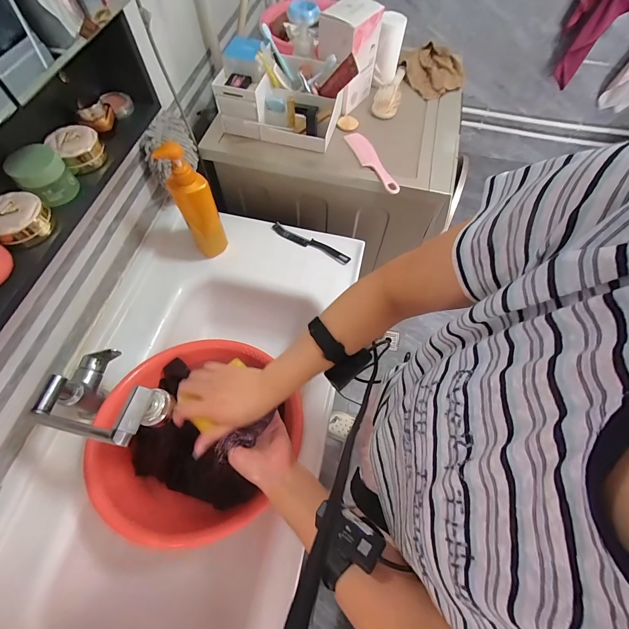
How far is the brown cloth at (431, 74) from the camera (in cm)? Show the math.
Edges: (405, 79), (461, 60)
Real size across the view ≈ 16.2 cm
Size in the image = √((461 − 405)² + (79 − 60)²) = 59 px
Focal length ≈ 320 px
Depth = focal length × real size ÷ size in the image = 320 × 16.2 ÷ 59 = 87.9 cm
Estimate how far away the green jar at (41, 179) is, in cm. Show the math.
Edges: (18, 149), (68, 203)
Real size across the view ≈ 9.9 cm
Size in the image = √((68 − 18)² + (203 − 149)²) = 74 px
Depth = focal length × real size ÷ size in the image = 320 × 9.9 ÷ 74 = 42.8 cm
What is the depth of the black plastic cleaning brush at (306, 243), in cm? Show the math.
Edges: (272, 226), (349, 261)
Real size across the view ≈ 21.1 cm
Size in the image = √((349 − 272)² + (261 − 226)²) = 85 px
Depth = focal length × real size ÷ size in the image = 320 × 21.1 ÷ 85 = 79.4 cm
